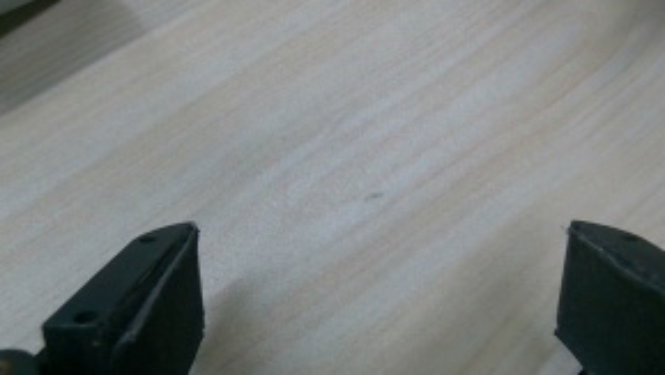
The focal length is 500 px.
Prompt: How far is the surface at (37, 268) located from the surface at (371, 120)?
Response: 9 centimetres

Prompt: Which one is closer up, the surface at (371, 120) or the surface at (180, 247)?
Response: The surface at (180, 247)

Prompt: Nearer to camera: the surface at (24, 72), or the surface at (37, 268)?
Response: The surface at (37, 268)

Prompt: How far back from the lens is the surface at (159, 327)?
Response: 7 centimetres

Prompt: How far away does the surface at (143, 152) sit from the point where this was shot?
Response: 13 centimetres

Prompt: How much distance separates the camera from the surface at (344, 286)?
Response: 11 centimetres

